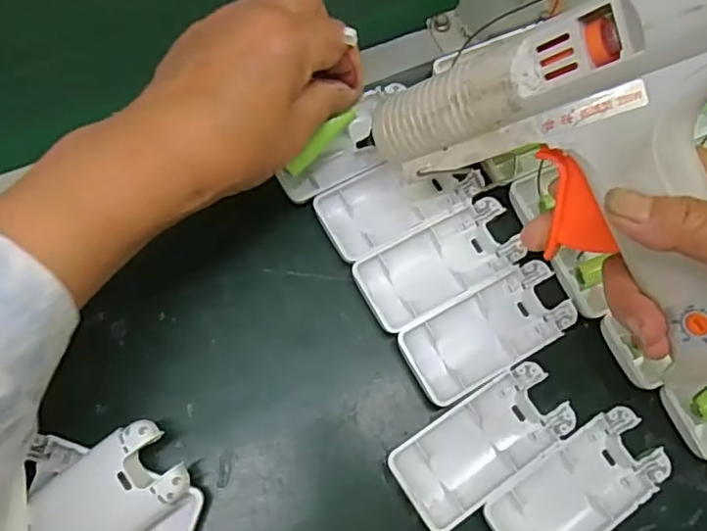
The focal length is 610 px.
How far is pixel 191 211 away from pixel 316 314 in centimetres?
11.1

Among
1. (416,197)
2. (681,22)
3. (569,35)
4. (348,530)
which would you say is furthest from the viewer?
(416,197)

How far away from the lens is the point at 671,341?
0.254m

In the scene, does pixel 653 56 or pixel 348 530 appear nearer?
pixel 653 56

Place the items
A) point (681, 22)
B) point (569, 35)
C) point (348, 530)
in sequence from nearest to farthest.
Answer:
point (681, 22) < point (569, 35) < point (348, 530)

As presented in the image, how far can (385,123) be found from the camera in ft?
1.017

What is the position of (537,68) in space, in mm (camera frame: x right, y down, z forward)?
(77, -83, 254)

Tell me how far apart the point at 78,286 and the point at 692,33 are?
236 millimetres

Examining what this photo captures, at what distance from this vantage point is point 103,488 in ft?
0.893

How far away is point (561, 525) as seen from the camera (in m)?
0.306

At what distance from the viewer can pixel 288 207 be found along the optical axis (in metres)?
0.346

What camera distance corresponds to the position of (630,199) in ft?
0.769

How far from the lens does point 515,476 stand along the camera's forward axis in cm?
30.4

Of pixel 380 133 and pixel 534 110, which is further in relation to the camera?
pixel 380 133

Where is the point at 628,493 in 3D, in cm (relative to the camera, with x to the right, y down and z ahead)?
(14.1, 11.7, 31.0)

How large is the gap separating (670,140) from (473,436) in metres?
0.173

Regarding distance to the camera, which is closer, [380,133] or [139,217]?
[139,217]

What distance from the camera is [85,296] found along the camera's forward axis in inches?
8.96

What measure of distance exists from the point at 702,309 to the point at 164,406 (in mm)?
255

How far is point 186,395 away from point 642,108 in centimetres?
25.3

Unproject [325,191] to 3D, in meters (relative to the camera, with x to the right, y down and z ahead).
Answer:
(-0.016, -0.042, 0.345)

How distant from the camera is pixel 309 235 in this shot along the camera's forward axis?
34.5 cm

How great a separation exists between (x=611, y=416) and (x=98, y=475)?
0.833 feet
